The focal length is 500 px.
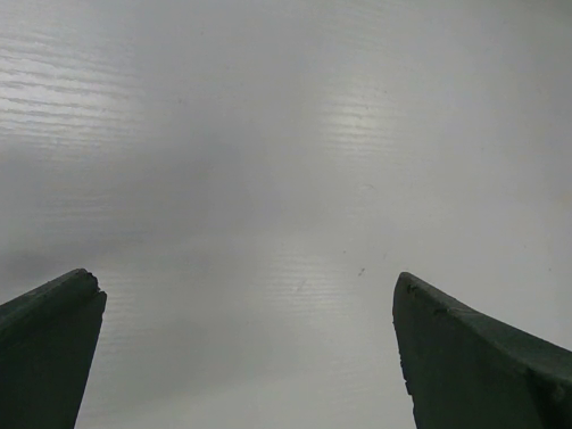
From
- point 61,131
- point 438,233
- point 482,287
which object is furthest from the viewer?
point 482,287

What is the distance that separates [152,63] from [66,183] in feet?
0.22

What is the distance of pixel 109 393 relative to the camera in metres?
0.23

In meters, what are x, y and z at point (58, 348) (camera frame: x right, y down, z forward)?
(-0.055, 0.032, 0.114)

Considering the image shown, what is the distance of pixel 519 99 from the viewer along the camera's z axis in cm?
34.8

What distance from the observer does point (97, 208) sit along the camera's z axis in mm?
216

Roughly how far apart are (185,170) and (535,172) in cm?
26.5

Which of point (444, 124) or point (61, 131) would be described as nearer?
point (61, 131)

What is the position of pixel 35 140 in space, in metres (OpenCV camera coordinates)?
(-0.104, -0.031, 0.200)

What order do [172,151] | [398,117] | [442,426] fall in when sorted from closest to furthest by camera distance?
[442,426] → [172,151] → [398,117]

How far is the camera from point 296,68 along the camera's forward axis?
258 millimetres

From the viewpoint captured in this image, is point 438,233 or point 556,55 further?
point 556,55

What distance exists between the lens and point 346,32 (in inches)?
10.64

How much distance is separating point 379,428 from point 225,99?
0.755ft

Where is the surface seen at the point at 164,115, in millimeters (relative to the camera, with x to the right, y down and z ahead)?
(-56, -46, 226)

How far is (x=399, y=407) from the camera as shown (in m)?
0.33

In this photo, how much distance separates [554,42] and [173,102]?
28.4 centimetres

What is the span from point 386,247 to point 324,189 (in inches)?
2.34

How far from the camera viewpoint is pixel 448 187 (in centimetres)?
32.5

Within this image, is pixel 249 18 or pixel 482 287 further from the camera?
pixel 482 287

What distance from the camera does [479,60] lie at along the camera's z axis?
0.32 meters

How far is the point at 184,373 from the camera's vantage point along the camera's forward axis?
0.25 meters

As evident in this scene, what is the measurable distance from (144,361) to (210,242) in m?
0.07
